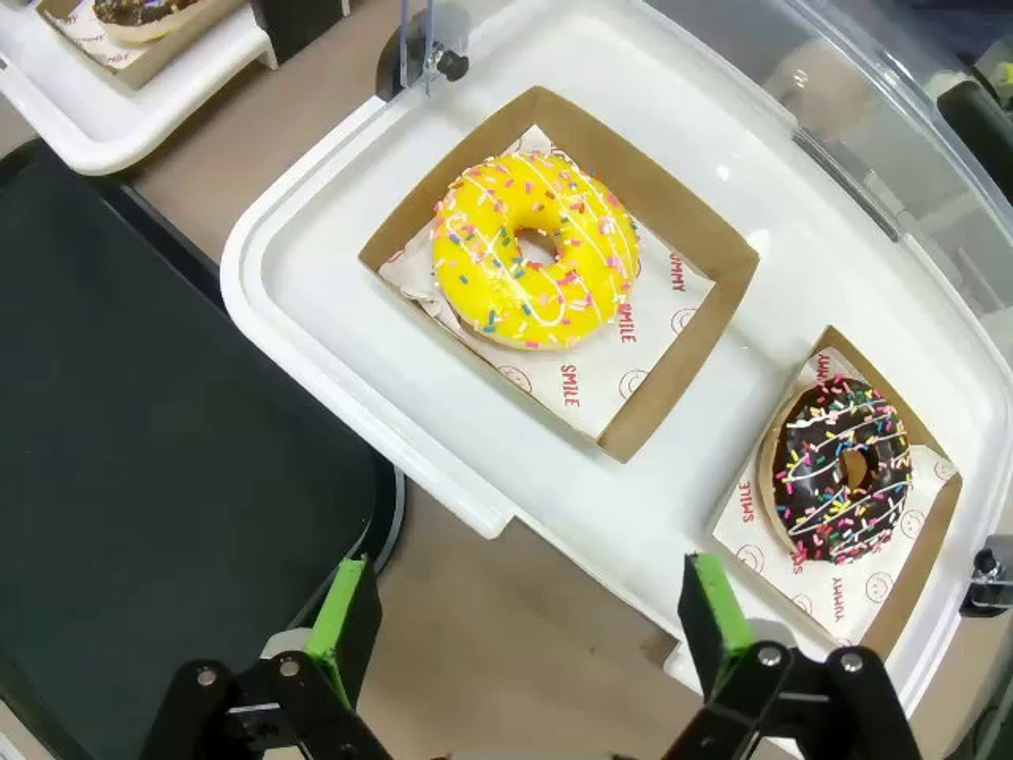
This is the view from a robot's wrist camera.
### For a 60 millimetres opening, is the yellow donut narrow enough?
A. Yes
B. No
B. No

